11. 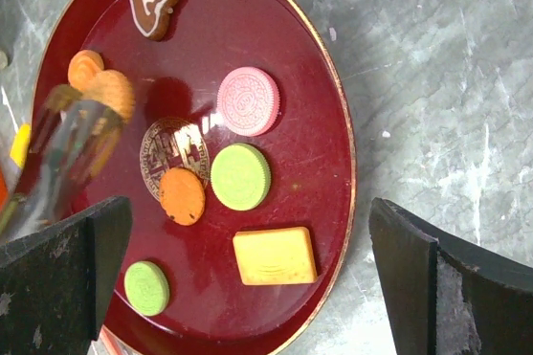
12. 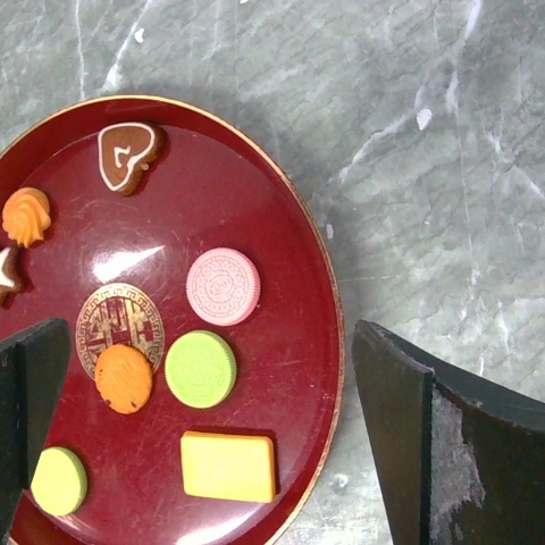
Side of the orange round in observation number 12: left.
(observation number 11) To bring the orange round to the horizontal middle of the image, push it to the right.
